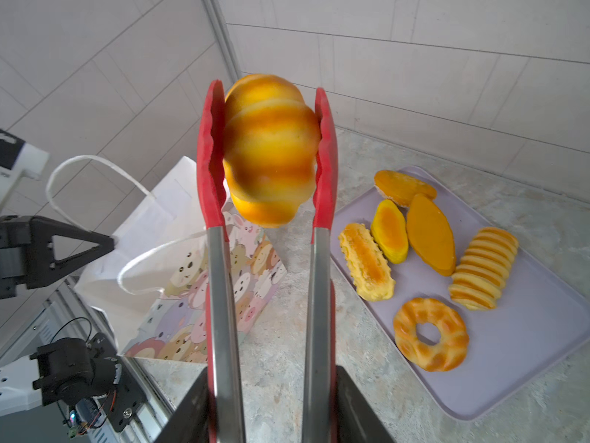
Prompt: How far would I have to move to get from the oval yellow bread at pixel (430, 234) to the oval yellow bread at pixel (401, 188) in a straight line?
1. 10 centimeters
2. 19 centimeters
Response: 1

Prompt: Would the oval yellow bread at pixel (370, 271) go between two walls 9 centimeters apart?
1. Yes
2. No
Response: 1

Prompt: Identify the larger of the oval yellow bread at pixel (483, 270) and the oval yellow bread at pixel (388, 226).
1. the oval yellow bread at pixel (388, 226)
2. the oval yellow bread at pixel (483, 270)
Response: 2

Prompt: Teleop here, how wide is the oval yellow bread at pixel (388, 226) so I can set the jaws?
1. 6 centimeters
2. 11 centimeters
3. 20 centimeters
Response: 1

